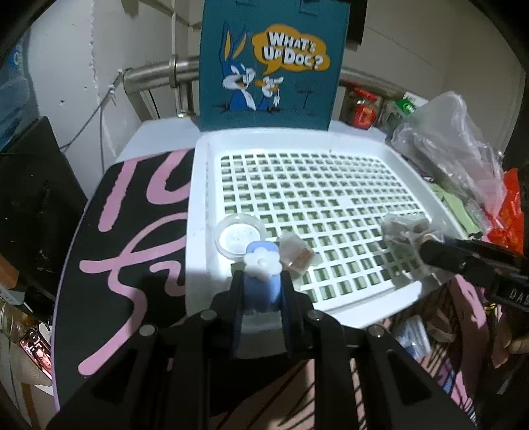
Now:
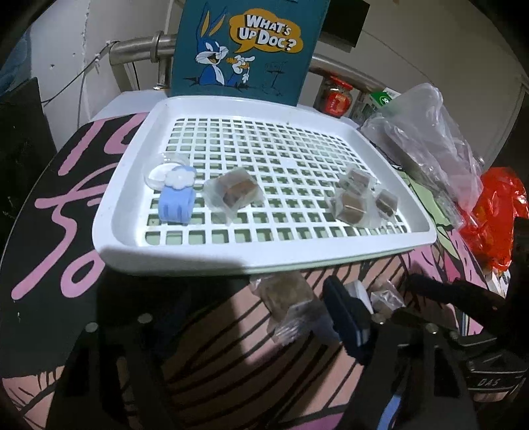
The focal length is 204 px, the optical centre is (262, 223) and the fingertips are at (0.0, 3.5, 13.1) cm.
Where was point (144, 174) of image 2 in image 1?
[215, 241]
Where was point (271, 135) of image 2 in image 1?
[320, 169]
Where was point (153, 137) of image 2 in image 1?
[211, 189]
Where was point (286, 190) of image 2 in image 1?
[352, 234]
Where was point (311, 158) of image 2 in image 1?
[362, 191]
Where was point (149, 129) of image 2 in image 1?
[204, 179]
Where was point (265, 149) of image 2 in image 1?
[321, 187]
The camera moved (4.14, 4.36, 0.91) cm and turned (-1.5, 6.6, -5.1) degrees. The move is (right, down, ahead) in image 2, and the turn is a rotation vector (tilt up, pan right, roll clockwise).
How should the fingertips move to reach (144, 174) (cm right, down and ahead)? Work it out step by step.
Match in image 1: (215, 241)
Lens distortion: too large to triangulate
Depth by eye ≈ 14.7 cm
Right of the camera ≈ -9.9 cm
Down from the camera ≈ -4.1 cm
From the fingertips = (right, down, depth) − fingertips = (-9.9, -4.1, 14.7) − (0.0, 3.5, 13.1) = (-9.9, -7.6, 1.6) cm
Would closing now pinch that exact spot? no
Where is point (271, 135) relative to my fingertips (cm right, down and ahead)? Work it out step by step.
Match in image 1: (320, 169)
Lens distortion: too large to triangulate
Depth by eye ≈ 24.8 cm
Right of the camera ≈ 1.2 cm
Down from the camera ≈ -11.5 cm
From the fingertips = (right, down, depth) − fingertips = (1.2, -11.5, 24.8) − (0.0, 3.5, 13.1) = (1.2, -15.0, 11.7) cm
Would closing now pinch that exact spot? no
